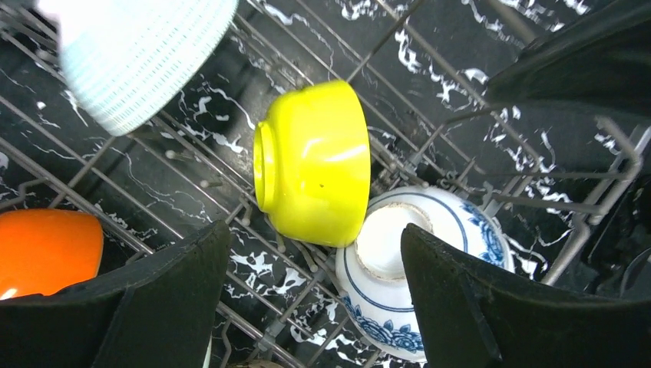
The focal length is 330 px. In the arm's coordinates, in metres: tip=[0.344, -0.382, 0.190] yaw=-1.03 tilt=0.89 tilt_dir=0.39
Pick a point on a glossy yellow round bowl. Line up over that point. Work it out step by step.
Glossy yellow round bowl: pixel (310, 141)
Going straight down, the gripper lands at: (303, 218)
Error right in the picture: about 0.003 m
Error up in the picture: about 0.042 m
Picture right, in the arm's axes = (cos(yaw), sin(yaw)) = (cos(-1.03), sin(-1.03)) = (0.515, -0.857)
Picture up, in the arm's axes = (-sin(yaw), cos(yaw)) = (0.857, 0.515)
Move = error right * picture right + error up * picture up = 0.003 * (0.515, -0.857) + 0.042 * (0.857, 0.515) = (0.038, 0.019) m
Target = tip + move = (0.344, -0.382) + (0.038, 0.019) = (0.382, -0.363) m
Length of the move = sqrt(0.038^2 + 0.019^2) = 0.042 m
Lined up already (within 0.02 m)? 0.042 >= 0.02, so no
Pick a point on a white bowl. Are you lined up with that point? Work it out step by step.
White bowl: pixel (427, 207)
Going straight down, the gripper lands at: (303, 218)
Error right in the picture: about 0.076 m
Error up in the picture: about 0.004 m
Picture right, in the arm's axes = (cos(yaw), sin(yaw)) = (cos(-1.03), sin(-1.03)) = (0.515, -0.857)
Picture up, in the arm's axes = (-sin(yaw), cos(yaw)) = (0.857, 0.515)
Move = error right * picture right + error up * picture up = 0.076 * (0.515, -0.857) + 0.004 * (0.857, 0.515) = (0.043, -0.063) m
Target = tip + move = (0.344, -0.382) + (0.043, -0.063) = (0.387, -0.445) m
Length of the move = sqrt(0.043^2 + (-0.063)^2) = 0.076 m
Lined up (within 0.02 m)? 0.076 >= 0.02, so no
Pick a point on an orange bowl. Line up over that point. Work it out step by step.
Orange bowl: pixel (51, 238)
Going straight down, the gripper lands at: (303, 218)
Error right in the picture: about -0.145 m
Error up in the picture: about -0.012 m
Picture right, in the arm's axes = (cos(yaw), sin(yaw)) = (cos(-1.03), sin(-1.03)) = (0.515, -0.857)
Picture up, in the arm's axes = (-sin(yaw), cos(yaw)) = (0.857, 0.515)
Move = error right * picture right + error up * picture up = -0.145 * (0.515, -0.857) + (-0.012) * (0.857, 0.515) = (-0.085, 0.118) m
Target = tip + move = (0.344, -0.382) + (-0.085, 0.118) = (0.259, -0.264) m
Length of the move = sqrt((-0.085)^2 + 0.118^2) = 0.145 m
Lined up already (within 0.02 m)? 0.145 >= 0.02, so no
